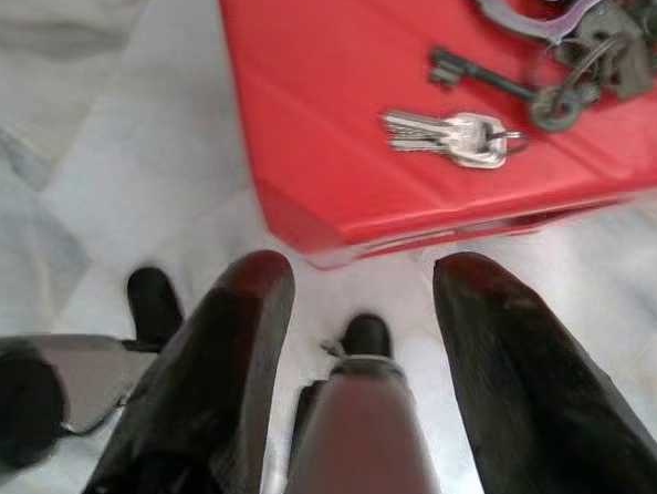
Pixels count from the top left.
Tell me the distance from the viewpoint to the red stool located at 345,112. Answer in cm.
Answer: approx. 19.5 centimeters
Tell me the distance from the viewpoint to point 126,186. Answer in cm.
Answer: approx. 65.1 centimeters
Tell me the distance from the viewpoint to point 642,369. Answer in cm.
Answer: approx. 61.8 centimeters
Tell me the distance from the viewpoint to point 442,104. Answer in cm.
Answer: approx. 19.0 centimeters
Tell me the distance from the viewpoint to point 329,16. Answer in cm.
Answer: approx. 19.1 centimeters
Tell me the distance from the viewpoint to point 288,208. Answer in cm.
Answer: approx. 20.7 centimeters
